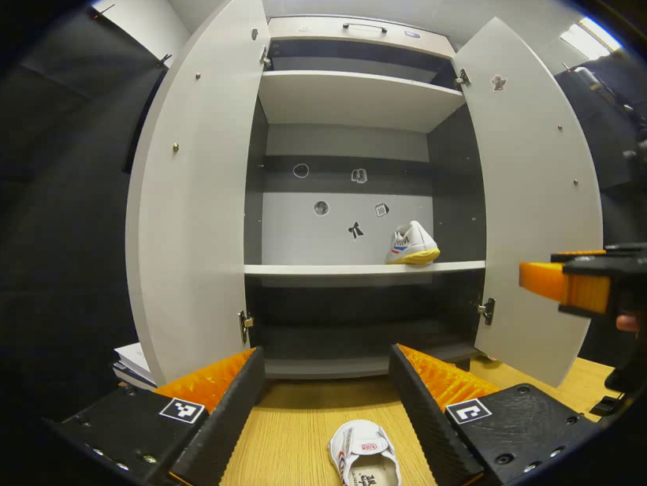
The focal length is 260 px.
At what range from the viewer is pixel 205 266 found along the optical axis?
24.4cm

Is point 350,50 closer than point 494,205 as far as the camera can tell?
No

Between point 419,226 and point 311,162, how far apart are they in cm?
38.0

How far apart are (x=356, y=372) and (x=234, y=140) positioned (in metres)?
0.451

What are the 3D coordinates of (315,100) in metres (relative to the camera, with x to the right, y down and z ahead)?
(-0.023, -0.381, 0.508)

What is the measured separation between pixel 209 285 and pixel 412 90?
0.566m

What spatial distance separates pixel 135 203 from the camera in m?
0.129

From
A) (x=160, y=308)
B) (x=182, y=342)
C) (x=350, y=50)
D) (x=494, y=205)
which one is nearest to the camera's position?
(x=160, y=308)

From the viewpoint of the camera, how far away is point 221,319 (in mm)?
277

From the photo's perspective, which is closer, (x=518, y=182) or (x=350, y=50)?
(x=518, y=182)

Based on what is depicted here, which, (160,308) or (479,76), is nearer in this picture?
(160,308)

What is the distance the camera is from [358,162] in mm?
661

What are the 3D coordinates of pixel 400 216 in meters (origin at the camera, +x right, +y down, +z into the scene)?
(0.214, -0.083, 0.674)

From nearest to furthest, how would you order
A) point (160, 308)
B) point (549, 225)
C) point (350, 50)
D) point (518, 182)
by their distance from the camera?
point (160, 308) < point (549, 225) < point (518, 182) < point (350, 50)

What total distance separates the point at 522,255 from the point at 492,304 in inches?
4.92

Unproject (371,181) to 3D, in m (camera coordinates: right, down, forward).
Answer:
(0.131, -0.193, 0.665)

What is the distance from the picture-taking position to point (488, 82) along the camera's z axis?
1.026ft

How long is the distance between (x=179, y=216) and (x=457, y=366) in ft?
1.878

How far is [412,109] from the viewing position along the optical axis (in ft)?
1.702

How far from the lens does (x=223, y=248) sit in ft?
0.989

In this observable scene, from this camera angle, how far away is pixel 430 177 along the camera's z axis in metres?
0.671

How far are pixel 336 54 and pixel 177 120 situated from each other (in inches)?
21.66

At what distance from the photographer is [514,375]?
38.9cm
